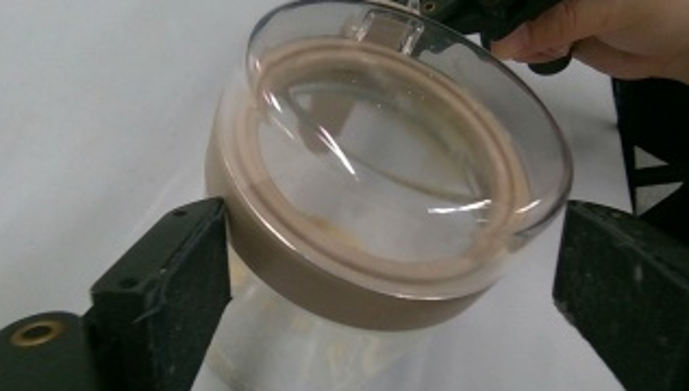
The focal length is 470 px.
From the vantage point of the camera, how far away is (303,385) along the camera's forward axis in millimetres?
164

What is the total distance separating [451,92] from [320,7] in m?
0.039

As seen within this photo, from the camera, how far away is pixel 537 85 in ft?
1.095

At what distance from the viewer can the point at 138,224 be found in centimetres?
18.0

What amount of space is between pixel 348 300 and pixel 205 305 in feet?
0.100

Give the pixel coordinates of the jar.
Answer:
(364,231)

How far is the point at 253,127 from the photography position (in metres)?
0.094

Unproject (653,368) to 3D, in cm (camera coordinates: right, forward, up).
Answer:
(4.9, 7.2, -2.7)

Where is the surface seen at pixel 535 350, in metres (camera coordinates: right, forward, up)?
(0.085, 0.205, -0.069)

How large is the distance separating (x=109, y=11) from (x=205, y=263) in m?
0.215

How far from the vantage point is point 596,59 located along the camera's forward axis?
0.804 feet

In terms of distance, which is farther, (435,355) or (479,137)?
(435,355)

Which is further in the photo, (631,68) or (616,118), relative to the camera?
(616,118)

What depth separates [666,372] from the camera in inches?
2.73

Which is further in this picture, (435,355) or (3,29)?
(3,29)

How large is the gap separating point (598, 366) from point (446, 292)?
0.155 meters

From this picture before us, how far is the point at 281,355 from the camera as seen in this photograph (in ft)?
0.550

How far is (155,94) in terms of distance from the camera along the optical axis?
22.1 centimetres
